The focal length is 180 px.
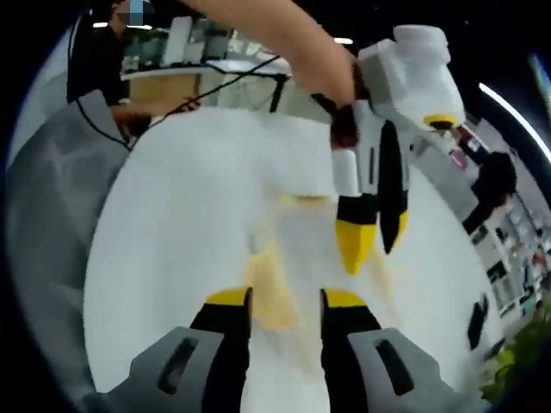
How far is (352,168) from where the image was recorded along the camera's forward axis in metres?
0.108

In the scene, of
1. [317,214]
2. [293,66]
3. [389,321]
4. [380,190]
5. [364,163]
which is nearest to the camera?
[364,163]

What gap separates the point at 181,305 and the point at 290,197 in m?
0.222

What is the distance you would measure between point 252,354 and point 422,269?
33.8 centimetres

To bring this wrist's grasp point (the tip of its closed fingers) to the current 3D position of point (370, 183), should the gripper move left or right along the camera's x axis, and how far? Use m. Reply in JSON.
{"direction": "right", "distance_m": 0.047}

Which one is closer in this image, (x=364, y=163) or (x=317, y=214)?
(x=364, y=163)

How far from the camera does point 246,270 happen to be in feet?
0.635

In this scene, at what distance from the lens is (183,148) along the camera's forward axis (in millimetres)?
313

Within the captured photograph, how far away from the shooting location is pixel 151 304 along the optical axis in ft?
0.428

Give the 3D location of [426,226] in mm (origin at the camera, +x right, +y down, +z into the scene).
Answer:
(391, 48, 387)

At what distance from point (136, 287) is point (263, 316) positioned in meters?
0.141

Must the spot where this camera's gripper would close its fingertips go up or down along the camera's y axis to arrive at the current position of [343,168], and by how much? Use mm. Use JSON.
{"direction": "up", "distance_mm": 82}

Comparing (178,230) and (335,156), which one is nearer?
(335,156)

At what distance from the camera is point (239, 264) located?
0.196 meters

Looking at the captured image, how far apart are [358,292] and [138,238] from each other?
290 millimetres

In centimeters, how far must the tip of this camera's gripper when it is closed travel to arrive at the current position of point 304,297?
7.8

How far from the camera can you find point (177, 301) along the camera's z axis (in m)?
0.145

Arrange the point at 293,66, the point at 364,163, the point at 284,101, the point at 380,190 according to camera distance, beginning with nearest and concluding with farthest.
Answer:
the point at 364,163 < the point at 293,66 < the point at 380,190 < the point at 284,101

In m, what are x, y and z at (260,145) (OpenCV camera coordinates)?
(-0.051, -0.141, 0.389)

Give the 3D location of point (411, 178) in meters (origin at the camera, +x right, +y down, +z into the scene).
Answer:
(0.522, -0.125, 0.604)

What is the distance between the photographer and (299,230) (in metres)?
0.255

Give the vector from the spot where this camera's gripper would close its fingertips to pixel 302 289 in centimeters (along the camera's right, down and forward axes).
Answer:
(1.1, 3.7, 6.9)

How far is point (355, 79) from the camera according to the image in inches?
3.87

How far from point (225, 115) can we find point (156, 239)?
1.408 feet

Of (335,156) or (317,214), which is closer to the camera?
(335,156)

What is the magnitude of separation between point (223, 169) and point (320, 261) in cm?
21.6

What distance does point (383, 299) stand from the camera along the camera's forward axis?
211 millimetres
